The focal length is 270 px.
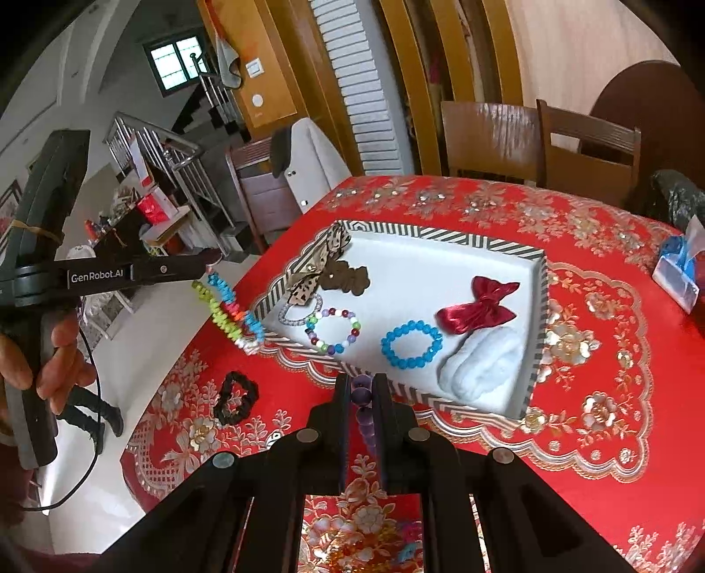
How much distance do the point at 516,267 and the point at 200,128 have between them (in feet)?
12.68

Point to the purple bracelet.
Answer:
(367, 426)

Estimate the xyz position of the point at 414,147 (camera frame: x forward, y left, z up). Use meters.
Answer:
(1.082, -0.277, 0.771)

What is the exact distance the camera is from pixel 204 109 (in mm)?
2539

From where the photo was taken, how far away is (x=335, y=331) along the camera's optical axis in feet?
1.08

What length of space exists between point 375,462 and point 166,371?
1822mm

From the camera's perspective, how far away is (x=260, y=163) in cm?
88.4

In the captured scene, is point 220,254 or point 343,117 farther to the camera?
point 220,254

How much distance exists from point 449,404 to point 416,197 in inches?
16.91

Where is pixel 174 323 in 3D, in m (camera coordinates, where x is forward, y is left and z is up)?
(1.793, 1.416, -0.084)

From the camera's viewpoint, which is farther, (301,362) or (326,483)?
(301,362)

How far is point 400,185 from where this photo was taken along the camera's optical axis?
0.56 metres

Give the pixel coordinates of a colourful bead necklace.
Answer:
[224,311]

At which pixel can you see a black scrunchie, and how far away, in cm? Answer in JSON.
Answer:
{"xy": [235, 397], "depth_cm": 30.4}

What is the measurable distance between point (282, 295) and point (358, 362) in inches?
6.01

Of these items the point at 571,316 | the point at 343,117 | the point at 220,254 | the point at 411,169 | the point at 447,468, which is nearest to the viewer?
the point at 447,468

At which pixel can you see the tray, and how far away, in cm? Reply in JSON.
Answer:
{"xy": [539, 318], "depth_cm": 24.3}

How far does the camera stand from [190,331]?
166.6 centimetres

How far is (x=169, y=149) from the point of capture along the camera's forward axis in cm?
145.3

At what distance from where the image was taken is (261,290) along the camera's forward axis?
0.43 m

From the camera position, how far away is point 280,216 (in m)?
1.01
